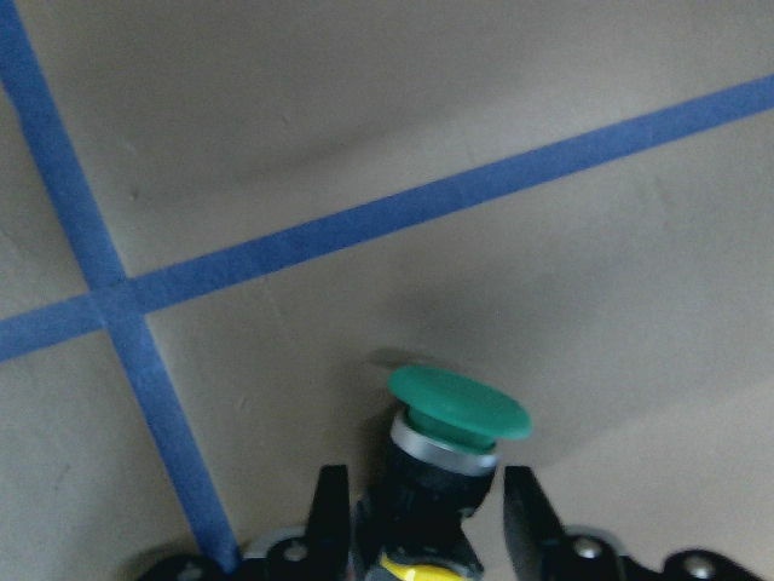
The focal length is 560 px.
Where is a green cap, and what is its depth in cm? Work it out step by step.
Pixel: (461, 412)
Edge pixels: (388, 383), (524, 438)
Apparent span = sqrt((524 - 388)**2 + (438 - 383)**2) = 147 px
Real span ~ 3.6 cm
Depth = focal length * real span / apparent span = 560 * 3.6 / 147 = 13.7 cm
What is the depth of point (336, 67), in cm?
15.0
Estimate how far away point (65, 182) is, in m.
0.141
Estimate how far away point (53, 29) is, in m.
0.137
